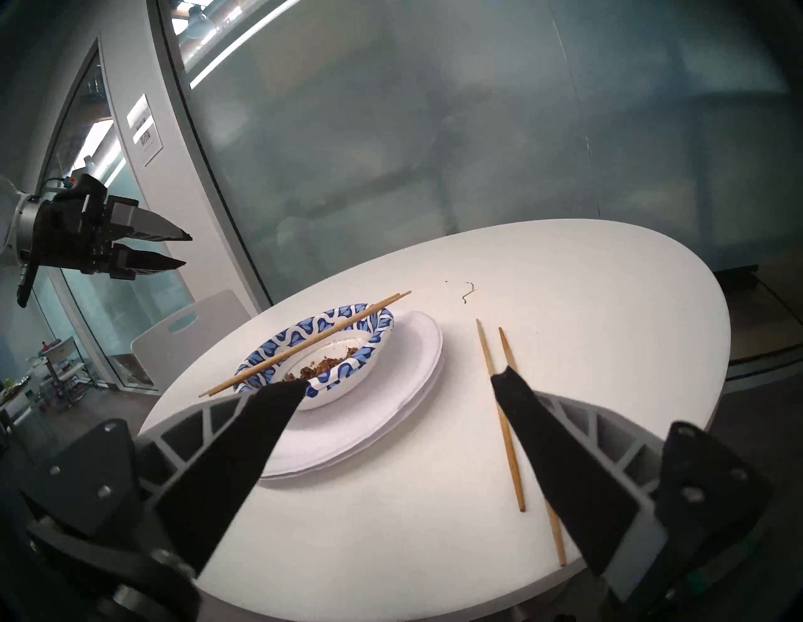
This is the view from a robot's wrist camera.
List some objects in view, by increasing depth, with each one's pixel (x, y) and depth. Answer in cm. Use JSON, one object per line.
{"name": "wooden chopstick", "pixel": [555, 524], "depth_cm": 13.7}
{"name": "white plate", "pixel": [311, 439], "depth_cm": 25.7}
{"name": "brown food scraps", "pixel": [308, 372], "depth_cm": 32.9}
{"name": "blue and white bowl", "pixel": [370, 334], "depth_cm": 36.5}
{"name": "white chair", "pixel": [167, 348], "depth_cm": 95.7}
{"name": "white paper sign", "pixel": [146, 138], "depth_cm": 119.8}

